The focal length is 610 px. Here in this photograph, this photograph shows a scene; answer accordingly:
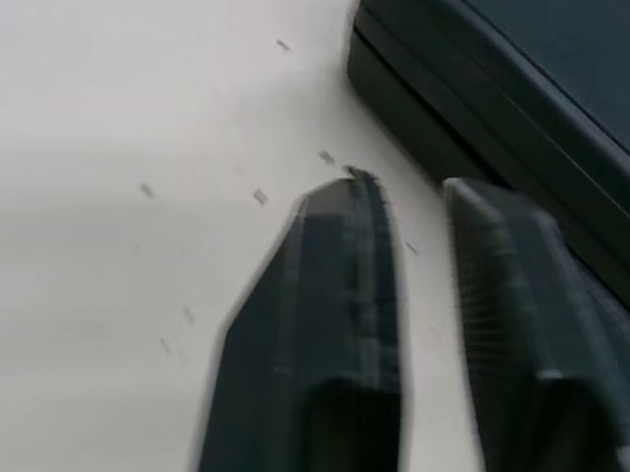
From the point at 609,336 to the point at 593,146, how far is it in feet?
0.41

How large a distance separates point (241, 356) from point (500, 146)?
0.15m

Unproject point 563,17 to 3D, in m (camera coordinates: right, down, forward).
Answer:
(0.083, -0.073, 0.193)

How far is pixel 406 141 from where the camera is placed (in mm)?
235

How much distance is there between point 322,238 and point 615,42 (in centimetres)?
16.7

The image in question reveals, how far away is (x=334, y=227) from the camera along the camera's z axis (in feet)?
0.24

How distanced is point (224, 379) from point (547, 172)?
14.8 centimetres

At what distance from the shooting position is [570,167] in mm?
174

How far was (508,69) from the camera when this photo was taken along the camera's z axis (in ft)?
0.60

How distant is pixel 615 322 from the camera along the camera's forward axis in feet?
0.20

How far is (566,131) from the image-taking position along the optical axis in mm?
172

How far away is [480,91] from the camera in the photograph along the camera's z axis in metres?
0.19

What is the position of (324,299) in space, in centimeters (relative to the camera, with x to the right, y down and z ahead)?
(0.1, 0.7, 6.4)

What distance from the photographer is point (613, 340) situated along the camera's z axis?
0.195ft

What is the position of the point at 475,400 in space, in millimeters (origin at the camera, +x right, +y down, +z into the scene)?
(19, 20, 71)

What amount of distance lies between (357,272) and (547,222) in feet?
0.08

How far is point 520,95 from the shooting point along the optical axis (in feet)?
0.59
